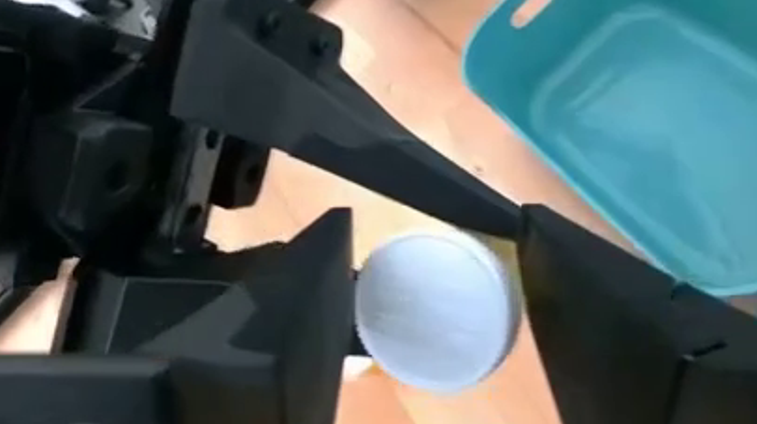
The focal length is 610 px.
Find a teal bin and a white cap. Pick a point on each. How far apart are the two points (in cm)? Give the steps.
Teal bin: pixel (735, 101), depth ~ 33.9 cm
White cap: pixel (436, 297), depth ~ 9.4 cm
Difference across the image ~ 19.9 cm
Depth difference = 33.9 - 9.4 = 24.5 cm
Straight-line distance = sqrt(difference across the image**2 + depth difference**2) = sqrt(19.9**2 + 24.5**2) = 31.6 cm
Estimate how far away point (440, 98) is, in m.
0.454
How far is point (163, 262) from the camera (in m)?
0.135
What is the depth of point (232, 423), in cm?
4.6
